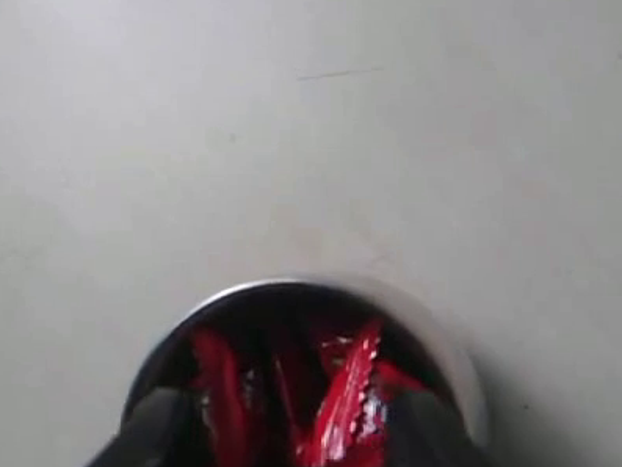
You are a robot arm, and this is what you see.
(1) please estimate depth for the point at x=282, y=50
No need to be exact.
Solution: about 23 centimetres
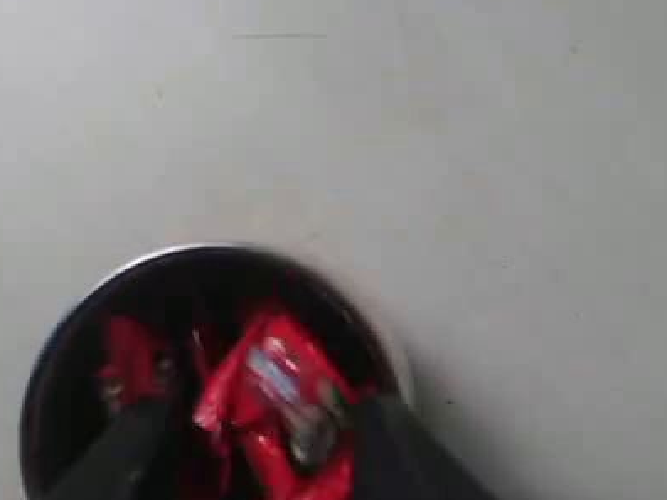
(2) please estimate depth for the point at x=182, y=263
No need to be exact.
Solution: about 15 centimetres
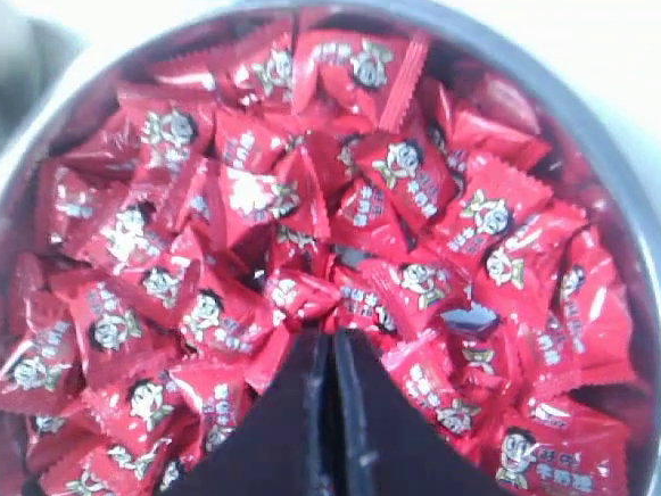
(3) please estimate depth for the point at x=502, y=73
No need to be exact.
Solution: about 16 centimetres
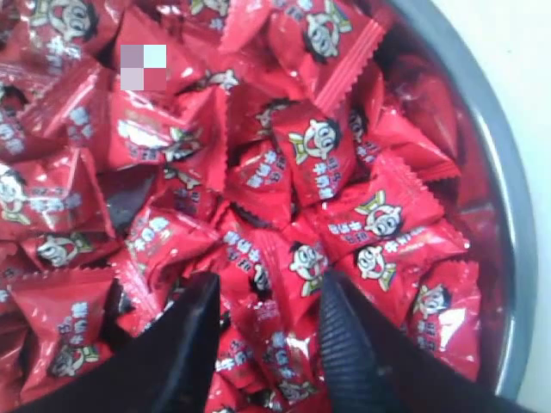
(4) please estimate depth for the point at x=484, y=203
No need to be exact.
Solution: about 13 centimetres
